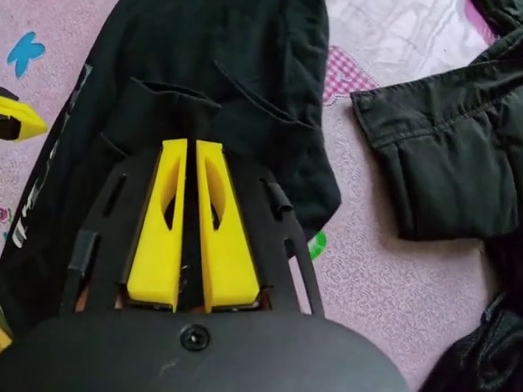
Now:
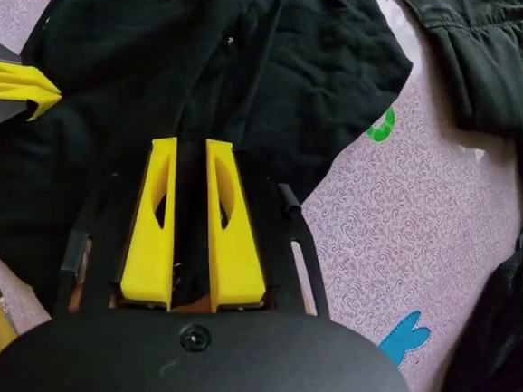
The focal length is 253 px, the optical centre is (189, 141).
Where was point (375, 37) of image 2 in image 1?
[309, 177]
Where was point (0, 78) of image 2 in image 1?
moved
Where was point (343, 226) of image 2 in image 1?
hidden
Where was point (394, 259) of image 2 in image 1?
hidden
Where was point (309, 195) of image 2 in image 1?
hidden
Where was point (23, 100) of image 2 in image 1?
moved
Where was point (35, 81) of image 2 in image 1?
moved
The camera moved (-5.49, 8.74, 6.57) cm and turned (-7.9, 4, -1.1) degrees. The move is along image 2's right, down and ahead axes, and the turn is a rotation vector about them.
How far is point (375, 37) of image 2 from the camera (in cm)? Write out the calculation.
Same point in image 1: (309, 177)
Lens distortion: too large to triangulate
Depth by eye: about 16.2 cm
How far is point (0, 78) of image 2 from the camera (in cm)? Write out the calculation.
Same point in image 1: it moved, so can't triangulate
Depth by eye: about 14.3 cm
